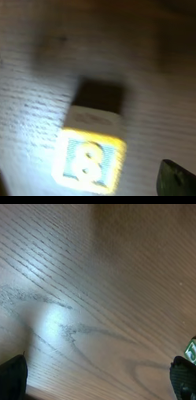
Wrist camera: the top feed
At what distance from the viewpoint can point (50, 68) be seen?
0.453ft

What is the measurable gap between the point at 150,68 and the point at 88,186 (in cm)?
6.6

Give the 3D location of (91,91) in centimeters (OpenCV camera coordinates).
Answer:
(-0.4, -0.4, 14.2)

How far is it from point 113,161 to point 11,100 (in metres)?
0.068

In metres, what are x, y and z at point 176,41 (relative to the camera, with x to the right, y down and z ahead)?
(0.037, -0.028, 0.134)

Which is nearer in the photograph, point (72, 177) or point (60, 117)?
point (72, 177)

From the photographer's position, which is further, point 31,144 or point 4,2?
point 31,144

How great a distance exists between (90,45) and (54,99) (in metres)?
0.036

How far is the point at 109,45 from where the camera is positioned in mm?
134

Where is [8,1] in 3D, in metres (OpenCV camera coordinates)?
(-0.047, -0.051, 0.127)

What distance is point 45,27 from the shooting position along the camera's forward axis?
131 mm

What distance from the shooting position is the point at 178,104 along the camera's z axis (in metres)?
0.144

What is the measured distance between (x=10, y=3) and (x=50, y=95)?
0.178ft

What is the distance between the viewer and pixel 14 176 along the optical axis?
0.525 ft

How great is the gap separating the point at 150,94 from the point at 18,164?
0.091m

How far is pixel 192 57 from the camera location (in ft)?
0.446

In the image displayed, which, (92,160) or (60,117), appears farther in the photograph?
(60,117)

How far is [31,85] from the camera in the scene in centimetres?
14.1

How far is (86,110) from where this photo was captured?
5.46 inches

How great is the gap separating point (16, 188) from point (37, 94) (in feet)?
0.223

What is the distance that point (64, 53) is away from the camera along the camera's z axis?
5.34 inches
